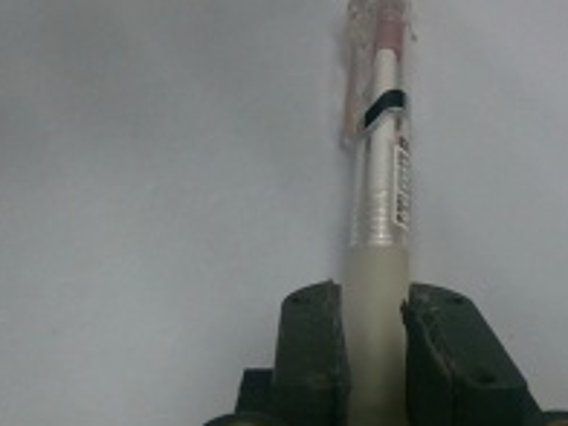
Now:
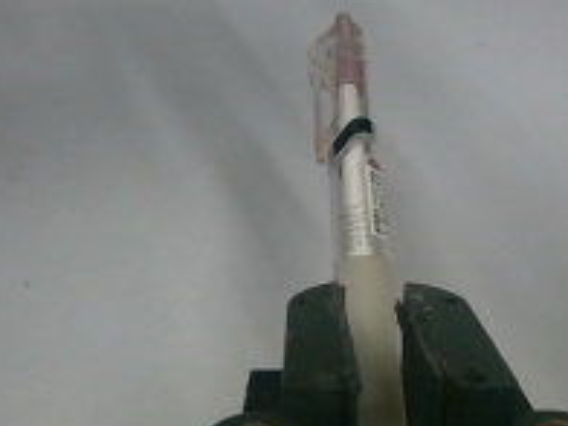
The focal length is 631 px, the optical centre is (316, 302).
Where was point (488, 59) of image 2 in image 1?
out of view
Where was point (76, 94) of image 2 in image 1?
out of view
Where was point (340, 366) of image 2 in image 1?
on the gripper
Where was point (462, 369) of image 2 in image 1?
on the gripper
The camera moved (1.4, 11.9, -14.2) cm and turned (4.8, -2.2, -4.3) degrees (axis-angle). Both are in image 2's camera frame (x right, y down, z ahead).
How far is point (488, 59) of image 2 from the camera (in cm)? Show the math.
In image 1: out of view, so can't triangulate
Estimated depth ~ 25.2 cm
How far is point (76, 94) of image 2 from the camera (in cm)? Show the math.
In image 1: out of view, so can't triangulate
Estimated depth ~ 24.0 cm
